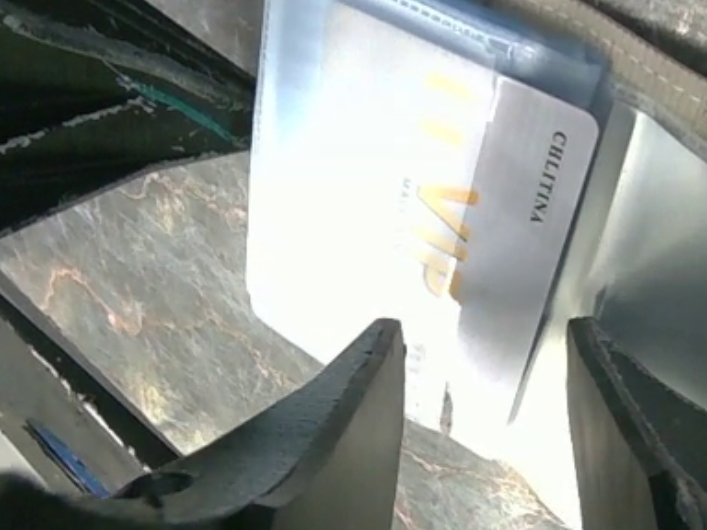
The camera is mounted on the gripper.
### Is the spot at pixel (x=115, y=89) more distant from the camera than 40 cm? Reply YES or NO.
NO

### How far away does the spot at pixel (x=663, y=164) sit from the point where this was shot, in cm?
12.0 cm

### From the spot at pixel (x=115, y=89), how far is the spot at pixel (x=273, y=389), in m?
0.122 m

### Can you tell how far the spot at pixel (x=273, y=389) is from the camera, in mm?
258 mm

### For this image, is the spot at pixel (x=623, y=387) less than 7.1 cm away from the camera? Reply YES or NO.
NO

